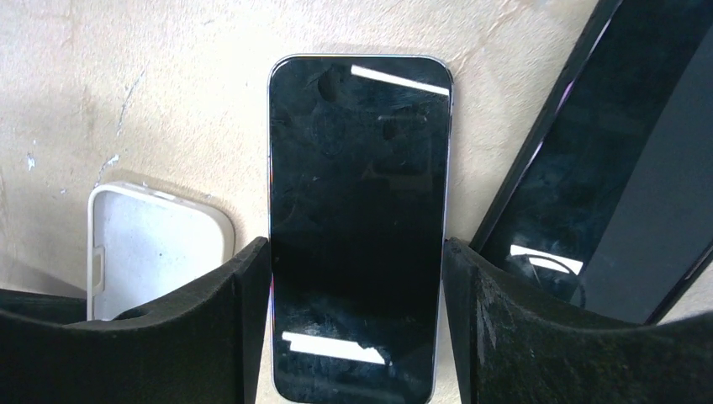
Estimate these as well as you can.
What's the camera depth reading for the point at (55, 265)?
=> about 21.3 cm
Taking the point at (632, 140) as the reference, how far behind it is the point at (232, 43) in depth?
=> about 3.0 cm
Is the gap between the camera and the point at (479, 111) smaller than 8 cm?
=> no
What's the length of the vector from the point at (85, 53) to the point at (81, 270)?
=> about 12.1 cm
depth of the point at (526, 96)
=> about 13.7 cm
